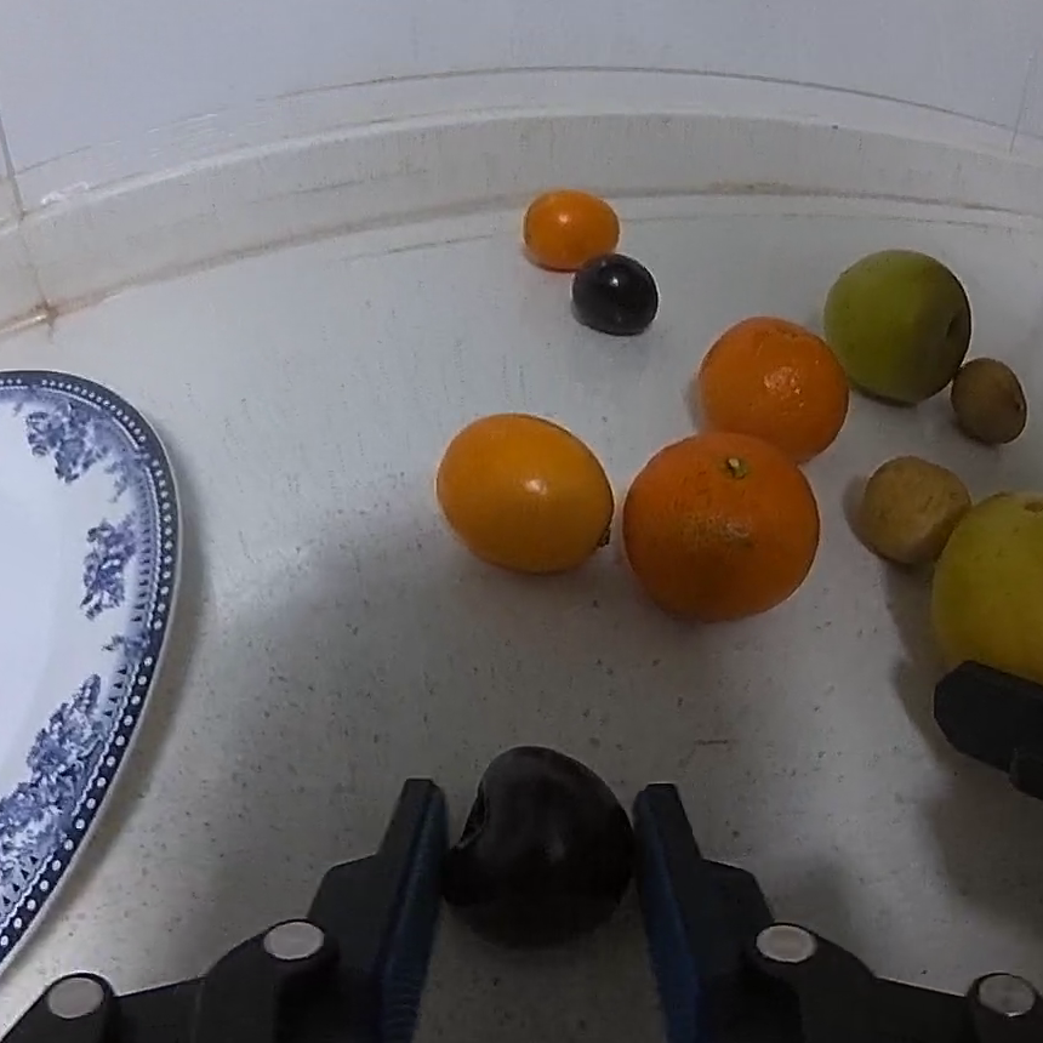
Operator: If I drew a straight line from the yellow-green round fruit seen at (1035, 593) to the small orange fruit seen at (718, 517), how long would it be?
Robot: Around 2.5 in
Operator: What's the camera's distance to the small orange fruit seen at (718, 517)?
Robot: Around 5.4 in
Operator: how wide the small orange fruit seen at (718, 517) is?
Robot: Around 1.6 in
